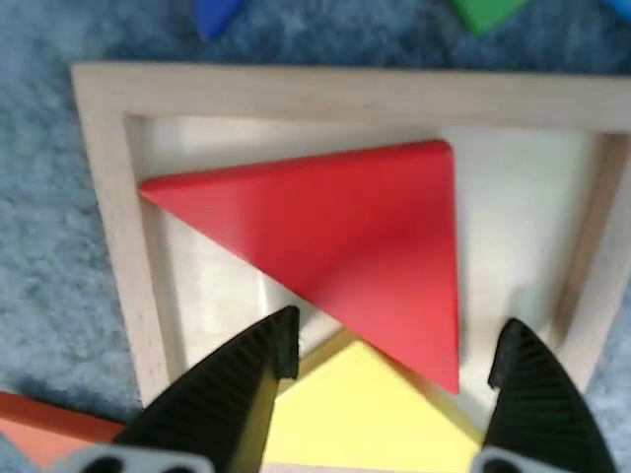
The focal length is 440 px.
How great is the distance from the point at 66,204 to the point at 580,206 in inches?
4.87

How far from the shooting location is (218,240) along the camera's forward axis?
10.3 cm

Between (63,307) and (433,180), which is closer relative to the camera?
(433,180)

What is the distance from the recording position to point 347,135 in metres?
0.099

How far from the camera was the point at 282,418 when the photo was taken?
0.126 m

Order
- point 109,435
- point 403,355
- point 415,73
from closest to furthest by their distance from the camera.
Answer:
point 415,73 < point 403,355 < point 109,435

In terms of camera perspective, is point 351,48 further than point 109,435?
No

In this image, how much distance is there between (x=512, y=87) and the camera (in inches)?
3.42

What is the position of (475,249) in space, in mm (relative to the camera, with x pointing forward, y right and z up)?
(110, 37, -3)

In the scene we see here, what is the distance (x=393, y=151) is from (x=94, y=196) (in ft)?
0.244

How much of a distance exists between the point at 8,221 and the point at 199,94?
0.218 ft

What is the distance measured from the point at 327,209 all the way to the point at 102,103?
51mm

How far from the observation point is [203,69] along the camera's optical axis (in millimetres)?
88

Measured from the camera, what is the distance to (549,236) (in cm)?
10.7

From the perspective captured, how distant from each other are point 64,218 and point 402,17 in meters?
0.094

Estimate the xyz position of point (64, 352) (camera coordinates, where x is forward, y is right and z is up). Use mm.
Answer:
(133, -78, -34)

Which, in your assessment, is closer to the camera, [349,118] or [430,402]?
[349,118]

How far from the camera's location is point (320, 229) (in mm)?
101

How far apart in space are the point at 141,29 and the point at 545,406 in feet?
0.363

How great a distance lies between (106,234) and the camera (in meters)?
0.105

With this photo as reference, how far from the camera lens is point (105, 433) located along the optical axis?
0.458ft

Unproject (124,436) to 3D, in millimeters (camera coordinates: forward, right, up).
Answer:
(77, -35, -34)

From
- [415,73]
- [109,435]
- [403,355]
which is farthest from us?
[109,435]
